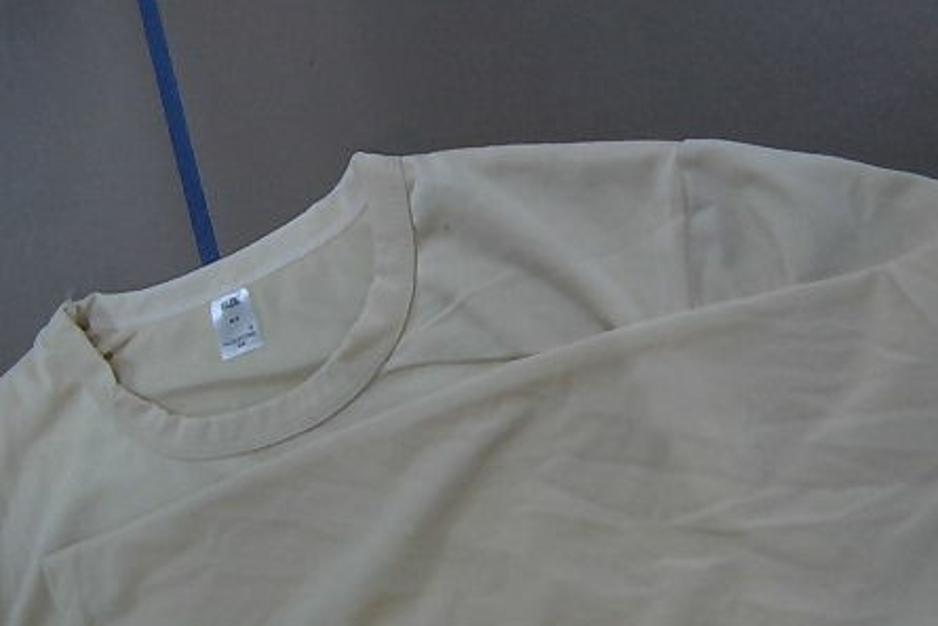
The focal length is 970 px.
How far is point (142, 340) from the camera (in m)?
0.428
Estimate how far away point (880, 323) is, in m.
0.299
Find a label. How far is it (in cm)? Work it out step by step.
Position in the image: (232, 310)
Edge pixels: (228, 294), (243, 353)
Span in the image = sqrt((243 - 228)^2 + (353 - 294)^2) = 61 px
True span: about 2.6 cm
Distance from the camera = focal length * true span / span in the image = 970 * 2.6 / 61 = 41.3 cm
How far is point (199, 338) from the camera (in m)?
0.415
